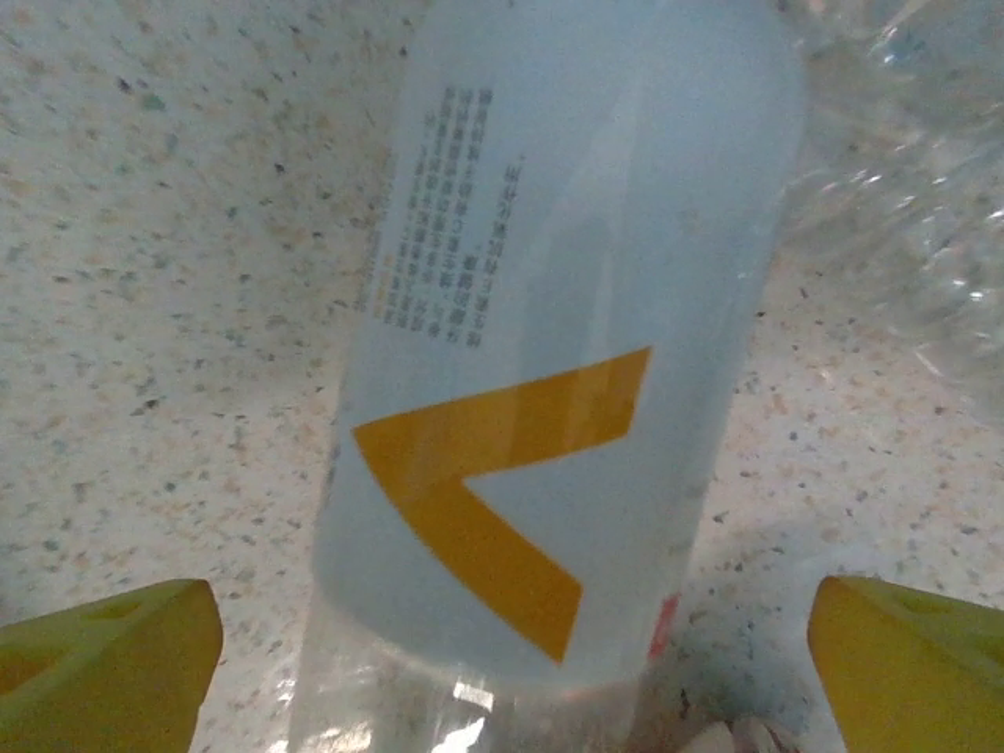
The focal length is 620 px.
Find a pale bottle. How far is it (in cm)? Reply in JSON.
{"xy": [549, 314], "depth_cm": 7.8}
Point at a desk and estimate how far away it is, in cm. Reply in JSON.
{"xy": [141, 236], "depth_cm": 14.1}
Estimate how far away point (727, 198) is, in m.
0.081
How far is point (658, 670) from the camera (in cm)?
15.5
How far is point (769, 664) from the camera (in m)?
0.155
